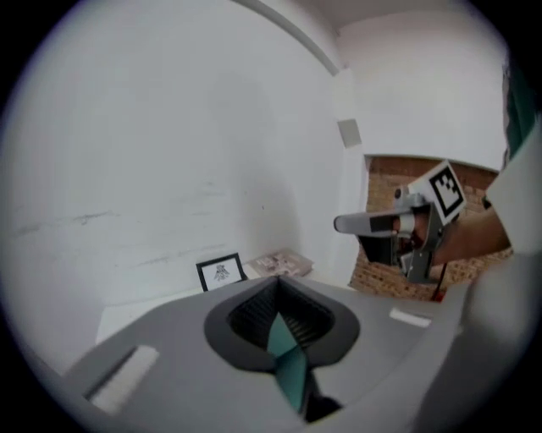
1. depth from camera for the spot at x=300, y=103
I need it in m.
about 0.514 m
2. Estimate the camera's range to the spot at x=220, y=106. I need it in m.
about 0.307 m
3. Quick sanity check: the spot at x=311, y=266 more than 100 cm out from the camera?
no
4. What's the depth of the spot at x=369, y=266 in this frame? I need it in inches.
about 38.6 in
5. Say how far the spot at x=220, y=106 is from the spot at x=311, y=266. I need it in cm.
about 66.4 cm
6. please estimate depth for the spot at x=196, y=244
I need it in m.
about 0.349 m
